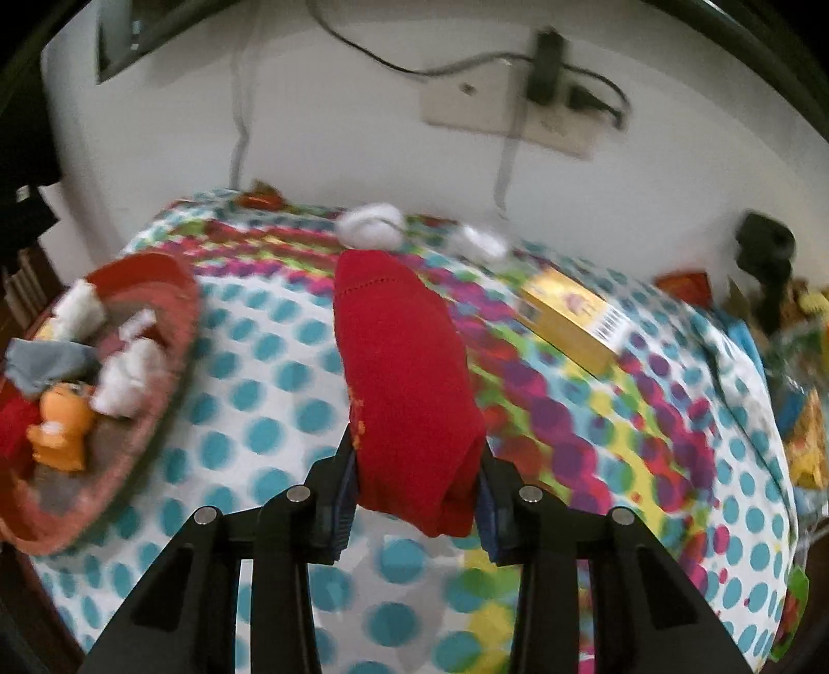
Q1. Would the rolled red sock make it through a 0.77 inches-wide passage? Answer yes or no.
A1. No

Q2. Estimate the distance between the camera and the wall socket. A rough figure will do.
A2. About 9 inches

Q3. So which is further, the small white wad or the rolled red sock?
A3. The small white wad

Q4. Work out how far the white sock ball is from the camera's viewpoint. A rough figure will do.
A4. About 10 inches

